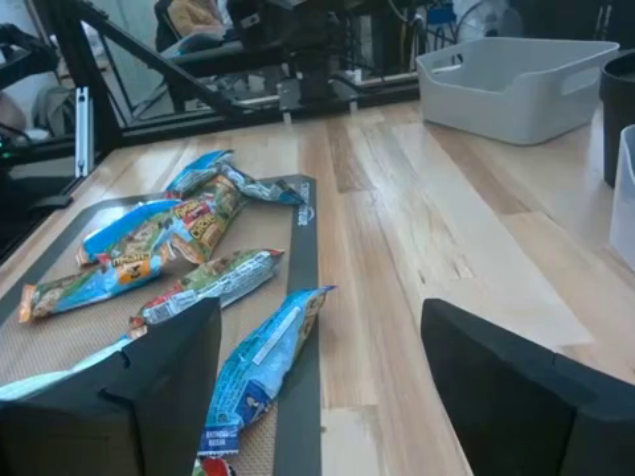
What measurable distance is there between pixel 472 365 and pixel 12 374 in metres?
0.329

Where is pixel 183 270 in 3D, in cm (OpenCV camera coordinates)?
(-11.9, 2.9, 37.3)

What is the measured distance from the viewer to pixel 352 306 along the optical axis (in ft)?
1.028

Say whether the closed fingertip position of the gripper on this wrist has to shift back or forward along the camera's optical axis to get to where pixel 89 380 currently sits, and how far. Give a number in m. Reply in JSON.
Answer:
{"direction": "back", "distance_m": 0.049}

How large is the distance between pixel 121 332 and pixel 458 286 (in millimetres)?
254

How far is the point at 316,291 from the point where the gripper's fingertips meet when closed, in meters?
0.176

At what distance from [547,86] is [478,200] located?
0.155 m

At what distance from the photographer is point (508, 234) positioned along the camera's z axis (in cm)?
36.7

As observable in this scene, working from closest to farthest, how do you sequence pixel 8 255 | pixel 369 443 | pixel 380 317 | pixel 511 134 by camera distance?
pixel 369 443 < pixel 380 317 < pixel 8 255 < pixel 511 134

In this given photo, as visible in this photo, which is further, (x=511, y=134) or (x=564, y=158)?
(x=511, y=134)

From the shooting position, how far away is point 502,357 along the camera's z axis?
0.077m

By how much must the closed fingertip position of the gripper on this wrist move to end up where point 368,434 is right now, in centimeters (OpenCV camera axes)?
(2.5, 8.4, 11.9)

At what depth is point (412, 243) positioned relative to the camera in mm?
372

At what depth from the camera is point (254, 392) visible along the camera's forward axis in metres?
0.238

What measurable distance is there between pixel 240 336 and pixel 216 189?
0.194 m

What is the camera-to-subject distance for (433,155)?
522mm

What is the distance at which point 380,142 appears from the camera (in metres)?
0.578

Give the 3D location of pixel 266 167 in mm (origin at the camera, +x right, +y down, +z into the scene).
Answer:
(-67, -92, 558)

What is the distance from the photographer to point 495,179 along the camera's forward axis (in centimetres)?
45.1

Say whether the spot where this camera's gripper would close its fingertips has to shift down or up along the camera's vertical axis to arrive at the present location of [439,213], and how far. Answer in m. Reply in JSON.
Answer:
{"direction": "up", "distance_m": 0.042}

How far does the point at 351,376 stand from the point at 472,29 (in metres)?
4.066

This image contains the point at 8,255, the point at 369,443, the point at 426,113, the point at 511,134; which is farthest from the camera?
the point at 426,113

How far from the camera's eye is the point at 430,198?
43.3 cm

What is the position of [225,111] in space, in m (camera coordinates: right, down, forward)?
(-0.155, -0.212, 0.713)

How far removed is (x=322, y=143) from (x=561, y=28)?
3.958 metres

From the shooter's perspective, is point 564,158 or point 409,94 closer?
point 564,158

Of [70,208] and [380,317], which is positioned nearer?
[380,317]
